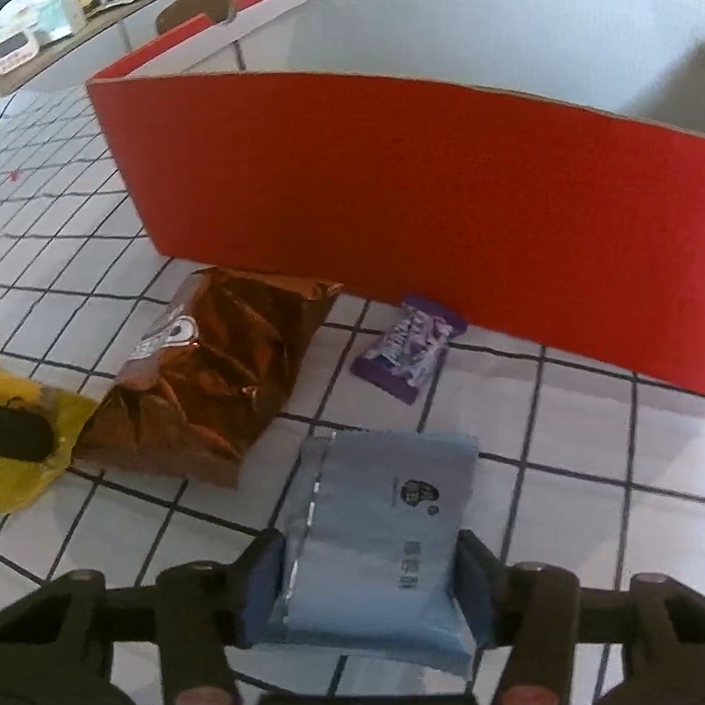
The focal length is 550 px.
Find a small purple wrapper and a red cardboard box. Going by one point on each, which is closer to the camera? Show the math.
Small purple wrapper: at (399, 364), depth ≈ 20.7 cm
Red cardboard box: at (581, 163), depth ≈ 13.5 cm
Comparison: 13.5 < 20.7
Closer: red cardboard box
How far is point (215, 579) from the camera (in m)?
0.094
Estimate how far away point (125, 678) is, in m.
0.154
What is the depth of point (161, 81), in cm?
16.8
